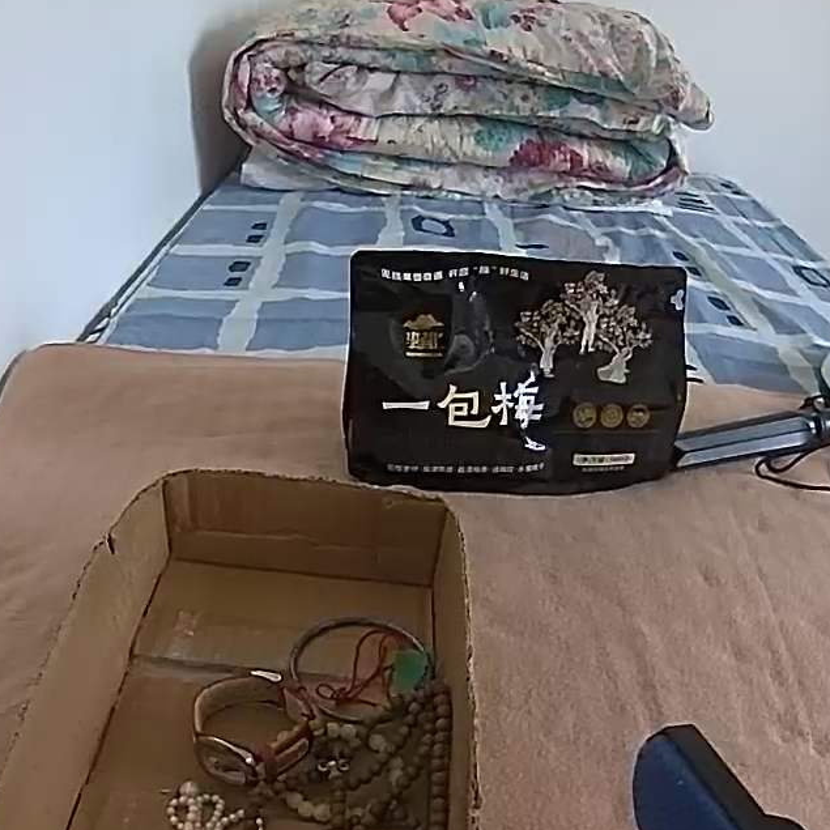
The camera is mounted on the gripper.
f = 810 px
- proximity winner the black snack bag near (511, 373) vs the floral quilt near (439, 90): black snack bag
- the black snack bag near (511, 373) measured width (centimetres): 16
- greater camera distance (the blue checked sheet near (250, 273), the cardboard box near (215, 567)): blue checked sheet
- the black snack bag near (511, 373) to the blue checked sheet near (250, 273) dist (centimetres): 47
